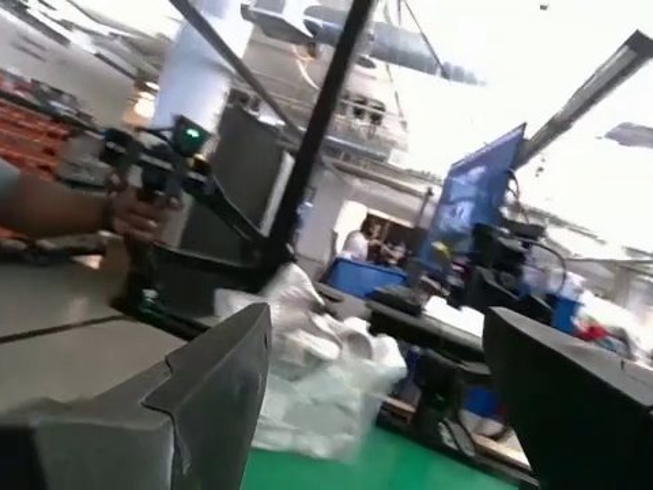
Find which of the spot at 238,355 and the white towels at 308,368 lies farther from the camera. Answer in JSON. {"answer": "white towels at 308,368"}
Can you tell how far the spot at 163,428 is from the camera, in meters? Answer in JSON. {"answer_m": 0.055}
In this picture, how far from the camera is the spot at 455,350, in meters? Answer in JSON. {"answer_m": 1.187}
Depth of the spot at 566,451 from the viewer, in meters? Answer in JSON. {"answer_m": 0.073}
